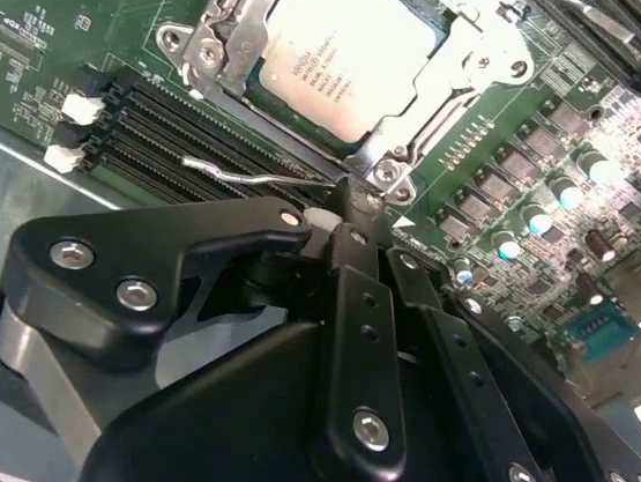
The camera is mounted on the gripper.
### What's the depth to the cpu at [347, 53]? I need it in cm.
13.6

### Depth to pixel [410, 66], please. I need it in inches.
5.4

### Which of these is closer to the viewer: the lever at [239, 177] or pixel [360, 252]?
pixel [360, 252]

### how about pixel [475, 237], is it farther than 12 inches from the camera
Nope.

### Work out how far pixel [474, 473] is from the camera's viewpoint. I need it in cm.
6.7

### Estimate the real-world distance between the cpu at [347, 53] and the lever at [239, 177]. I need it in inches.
2.3

